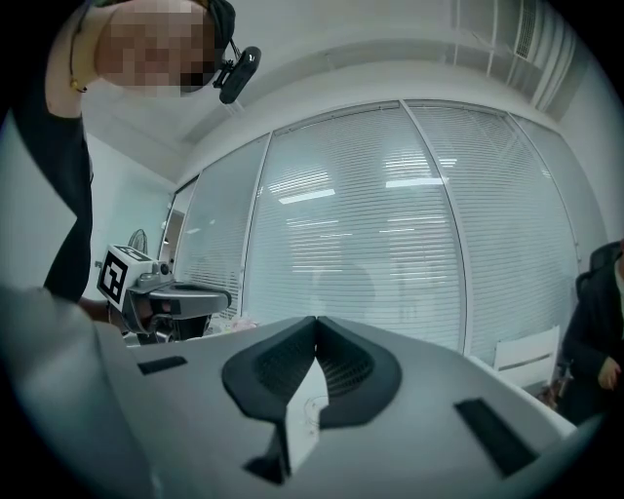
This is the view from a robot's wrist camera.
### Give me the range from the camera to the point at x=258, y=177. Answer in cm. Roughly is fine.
About 94 cm

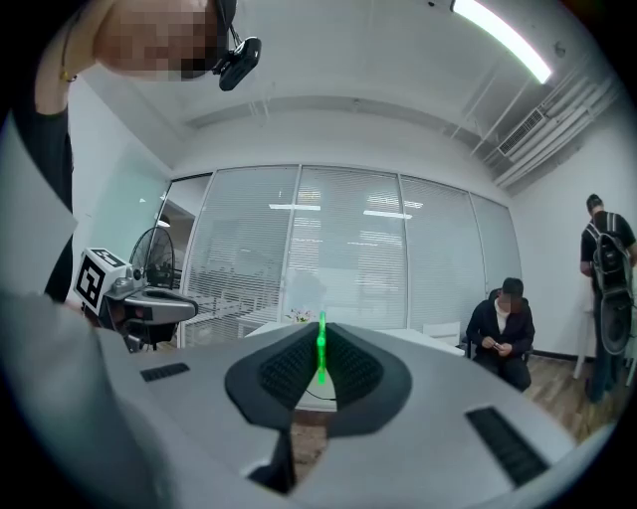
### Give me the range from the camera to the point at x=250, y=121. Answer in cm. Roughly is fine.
About 170 cm

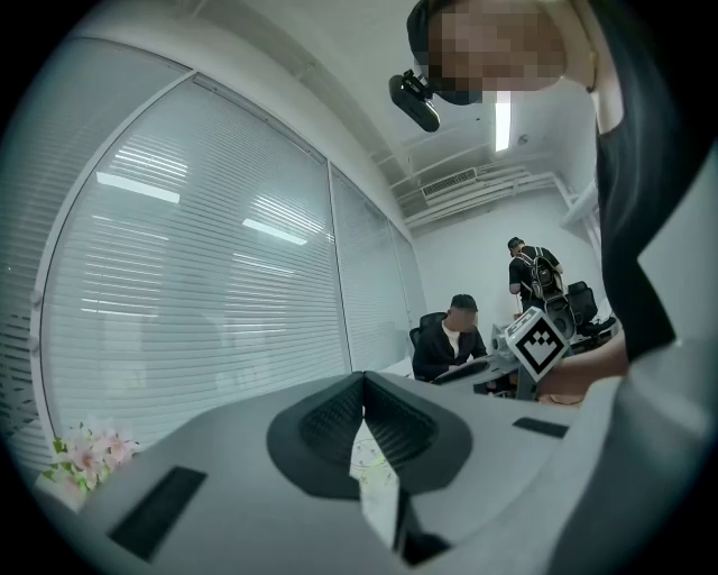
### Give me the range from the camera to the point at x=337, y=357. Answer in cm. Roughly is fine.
About 78 cm

